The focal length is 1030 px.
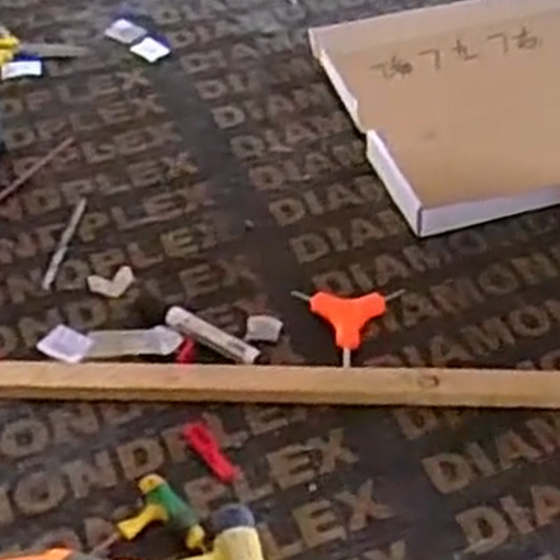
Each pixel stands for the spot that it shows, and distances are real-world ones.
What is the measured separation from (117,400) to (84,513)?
10.3 centimetres

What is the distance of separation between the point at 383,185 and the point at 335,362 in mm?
233

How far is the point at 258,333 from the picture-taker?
88.0cm

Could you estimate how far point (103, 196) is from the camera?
1.012m

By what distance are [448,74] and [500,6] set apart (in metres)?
0.108

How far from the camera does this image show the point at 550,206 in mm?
975

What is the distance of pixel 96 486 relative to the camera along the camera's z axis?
0.778 meters

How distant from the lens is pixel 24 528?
757 mm

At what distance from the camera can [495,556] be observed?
72.8 centimetres

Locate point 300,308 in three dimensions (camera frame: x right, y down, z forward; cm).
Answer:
(1.8, 2.4, 89.3)

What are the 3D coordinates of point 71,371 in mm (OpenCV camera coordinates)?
(-166, 73, 834)

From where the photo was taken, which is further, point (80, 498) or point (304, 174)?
point (304, 174)

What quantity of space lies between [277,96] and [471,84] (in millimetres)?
222

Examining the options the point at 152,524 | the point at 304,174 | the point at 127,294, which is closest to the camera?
the point at 152,524

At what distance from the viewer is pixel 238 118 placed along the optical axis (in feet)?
3.594

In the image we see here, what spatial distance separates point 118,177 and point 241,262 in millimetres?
172

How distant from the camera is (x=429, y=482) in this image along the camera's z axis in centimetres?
77.6

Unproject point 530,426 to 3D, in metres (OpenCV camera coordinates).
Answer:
(0.198, 0.116, 0.805)

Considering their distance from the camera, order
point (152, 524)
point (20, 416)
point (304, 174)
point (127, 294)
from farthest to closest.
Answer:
point (304, 174), point (127, 294), point (20, 416), point (152, 524)

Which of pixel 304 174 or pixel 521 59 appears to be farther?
pixel 521 59

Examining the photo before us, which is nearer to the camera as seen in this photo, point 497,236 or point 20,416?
point 20,416

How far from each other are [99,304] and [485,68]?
1.751ft

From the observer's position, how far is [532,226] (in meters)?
0.967
